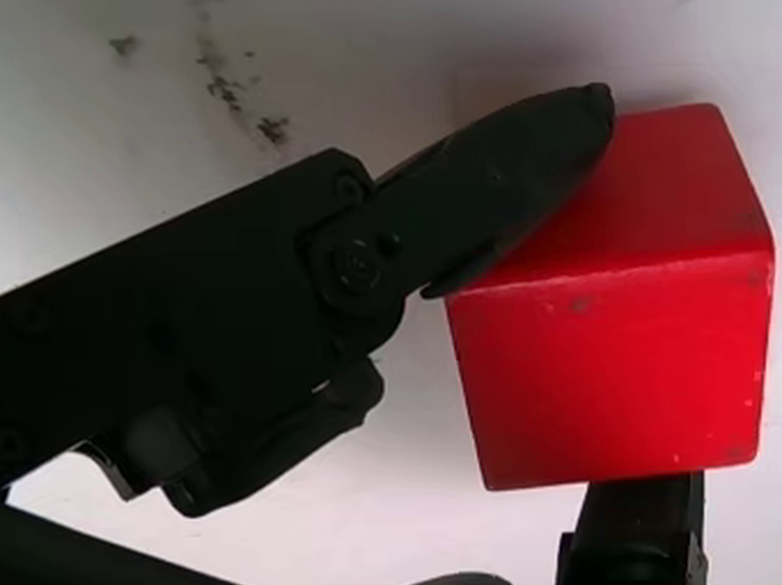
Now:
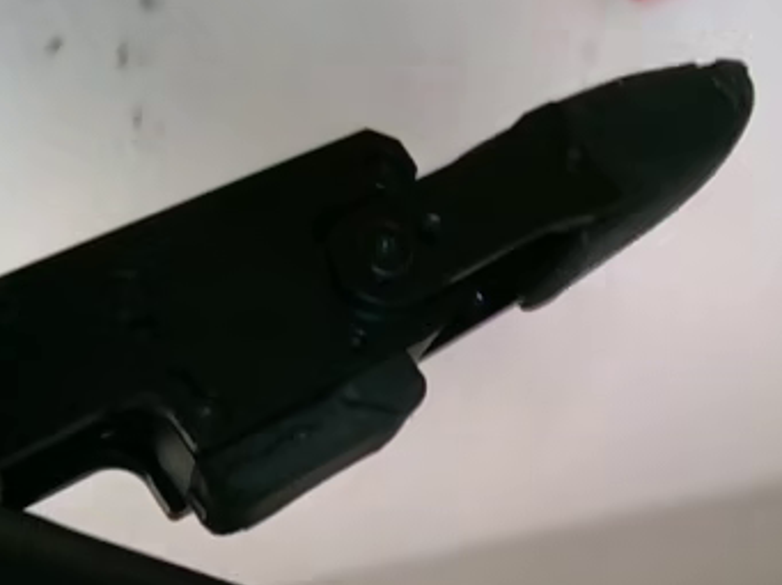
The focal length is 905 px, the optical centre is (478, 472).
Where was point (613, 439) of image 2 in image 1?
out of view
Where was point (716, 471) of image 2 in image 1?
out of view
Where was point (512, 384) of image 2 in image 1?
out of view
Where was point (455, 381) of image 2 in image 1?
[747, 535]
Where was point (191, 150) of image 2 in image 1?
[407, 374]
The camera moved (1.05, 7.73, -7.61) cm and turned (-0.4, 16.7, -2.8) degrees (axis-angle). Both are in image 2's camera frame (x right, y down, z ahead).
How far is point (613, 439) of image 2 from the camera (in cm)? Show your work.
Same point in image 1: out of view, so can't triangulate
Estimated depth ≈ 62.4 cm
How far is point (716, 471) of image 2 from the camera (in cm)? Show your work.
Same point in image 1: out of view, so can't triangulate
Estimated depth ≈ 74.6 cm
